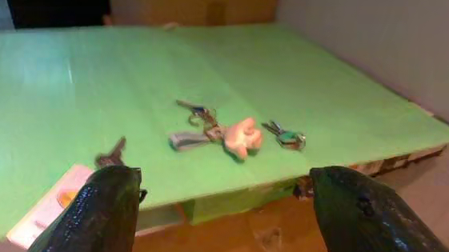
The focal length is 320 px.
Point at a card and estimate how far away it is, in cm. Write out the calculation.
Pixel: (55, 204)
Edges: (14, 243), (88, 167)
Span in pixels = sqrt((88 - 14)^2 + (243 - 167)^2) = 106 px
Actual span: about 8.9 cm
Distance = focal length * actual span / span in pixels = 320 * 8.9 / 106 = 26.9 cm
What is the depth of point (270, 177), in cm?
31.8
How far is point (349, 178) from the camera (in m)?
0.082
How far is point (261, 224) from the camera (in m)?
0.451
